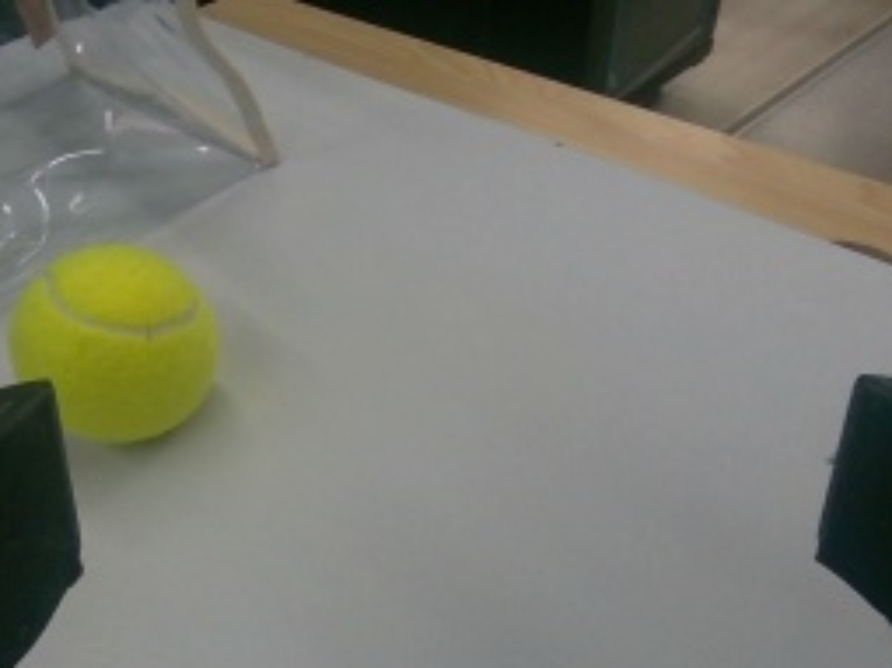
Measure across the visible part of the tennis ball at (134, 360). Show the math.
Actual size ≈ 6.4 cm
Endpoints: (47, 267), (188, 418)
Apparent size = sqrt((188 - 47)^2 + (418 - 267)^2) = 207 px
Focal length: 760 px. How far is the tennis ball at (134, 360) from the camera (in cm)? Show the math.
Depth = focal length * actual size / apparent size = 760 * 6.4 / 207 = 23.5 cm
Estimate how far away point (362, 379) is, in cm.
28.6
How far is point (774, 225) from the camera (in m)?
0.34
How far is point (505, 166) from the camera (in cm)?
38.5
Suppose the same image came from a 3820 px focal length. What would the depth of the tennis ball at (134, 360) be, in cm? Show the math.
Depth = focal length * actual size / apparent size = 3820 * 6.4 / 207 = 118.1 cm
